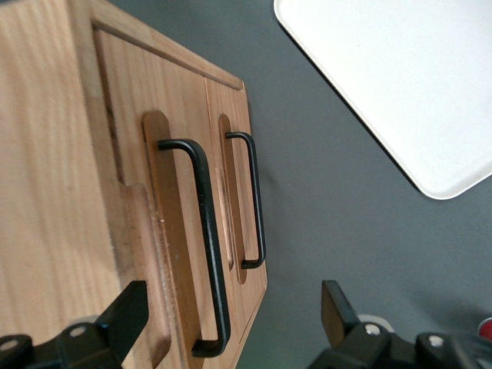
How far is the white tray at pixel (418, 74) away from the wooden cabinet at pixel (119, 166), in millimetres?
405
